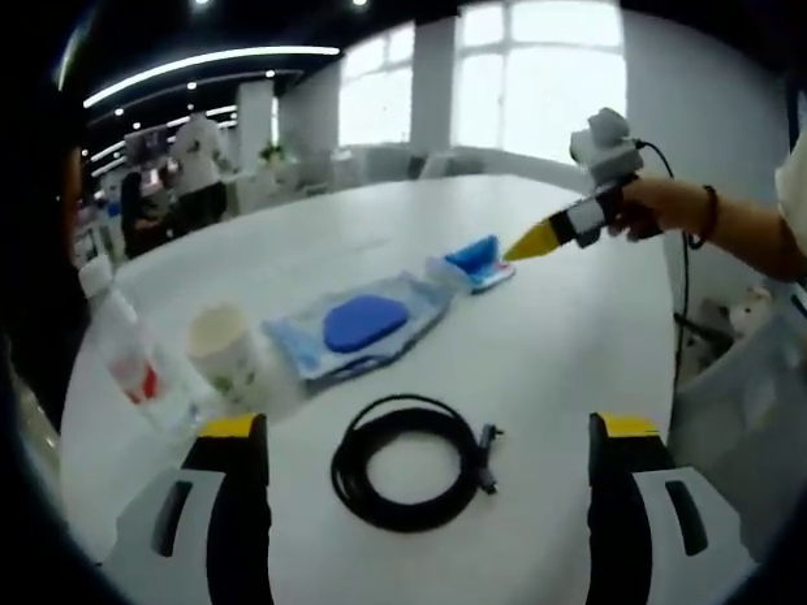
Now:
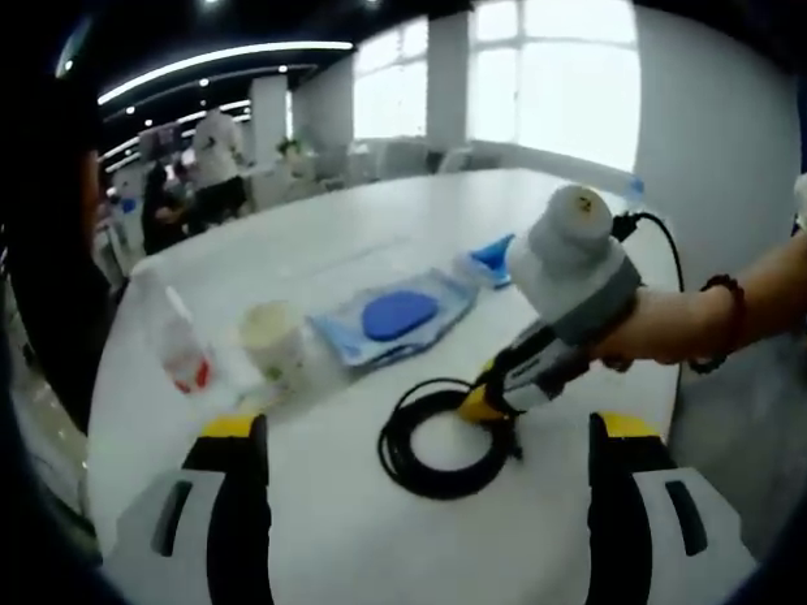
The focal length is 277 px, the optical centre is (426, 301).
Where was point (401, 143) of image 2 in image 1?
[385, 149]
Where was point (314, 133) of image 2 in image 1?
[298, 139]
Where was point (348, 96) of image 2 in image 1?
[333, 102]
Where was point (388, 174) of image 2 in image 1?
[370, 180]
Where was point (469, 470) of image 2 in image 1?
[433, 502]
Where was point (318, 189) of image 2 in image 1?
[299, 195]
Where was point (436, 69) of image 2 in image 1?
[421, 75]
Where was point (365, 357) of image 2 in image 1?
[322, 369]
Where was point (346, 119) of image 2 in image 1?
[331, 125]
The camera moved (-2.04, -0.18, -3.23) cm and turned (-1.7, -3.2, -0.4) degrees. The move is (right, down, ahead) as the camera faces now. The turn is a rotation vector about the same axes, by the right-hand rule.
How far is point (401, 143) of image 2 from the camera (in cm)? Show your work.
Match in image 1: (385, 149)
Lens distortion: too large to triangulate
Estimated depth ≈ 230.0 cm
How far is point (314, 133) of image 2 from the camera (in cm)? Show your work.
Match in image 1: (298, 139)
Lens distortion: too large to triangulate
Estimated depth ≈ 469.6 cm
